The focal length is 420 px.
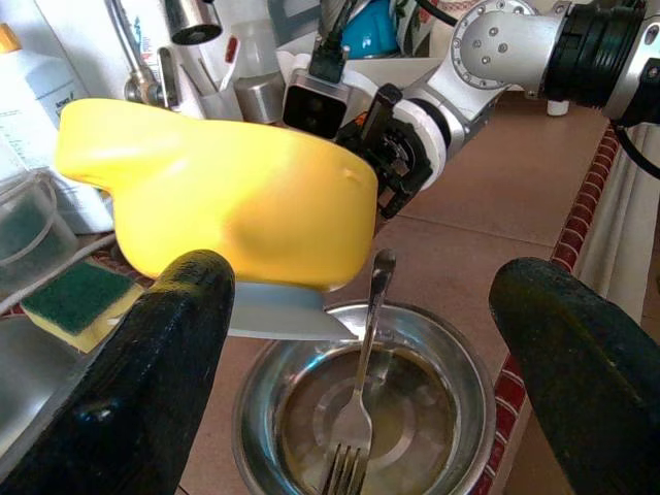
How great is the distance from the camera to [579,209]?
0.373m

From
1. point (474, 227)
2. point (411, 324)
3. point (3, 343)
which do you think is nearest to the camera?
point (411, 324)

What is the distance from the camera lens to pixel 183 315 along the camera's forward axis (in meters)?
0.072

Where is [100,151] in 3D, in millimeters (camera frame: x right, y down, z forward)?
(-80, -32, 142)

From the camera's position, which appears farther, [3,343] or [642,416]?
[3,343]

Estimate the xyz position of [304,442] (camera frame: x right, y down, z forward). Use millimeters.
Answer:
(-17, 116, 243)

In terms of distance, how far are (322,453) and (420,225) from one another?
0.222 meters

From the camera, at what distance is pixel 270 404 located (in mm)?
252

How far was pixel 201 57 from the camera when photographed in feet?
2.160

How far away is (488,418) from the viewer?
0.221 meters

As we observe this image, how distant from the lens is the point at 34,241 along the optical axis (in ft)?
1.361

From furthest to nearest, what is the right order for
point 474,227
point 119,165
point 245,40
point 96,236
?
point 245,40 > point 96,236 > point 474,227 > point 119,165

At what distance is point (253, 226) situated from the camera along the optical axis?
0.468 feet

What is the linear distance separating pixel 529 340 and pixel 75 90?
53.1cm

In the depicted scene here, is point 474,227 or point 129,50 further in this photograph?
point 129,50

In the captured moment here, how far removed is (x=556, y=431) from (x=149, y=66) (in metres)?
0.624

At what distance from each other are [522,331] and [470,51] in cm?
23.9

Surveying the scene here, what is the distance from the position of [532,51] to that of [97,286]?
0.389m

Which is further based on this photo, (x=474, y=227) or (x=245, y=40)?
(x=245, y=40)

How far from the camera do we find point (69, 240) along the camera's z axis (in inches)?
17.87

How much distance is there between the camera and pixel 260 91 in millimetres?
671

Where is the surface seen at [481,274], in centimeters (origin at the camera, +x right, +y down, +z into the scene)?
(11.6, 2.3, 32.6)

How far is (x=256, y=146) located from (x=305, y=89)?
0.142 m
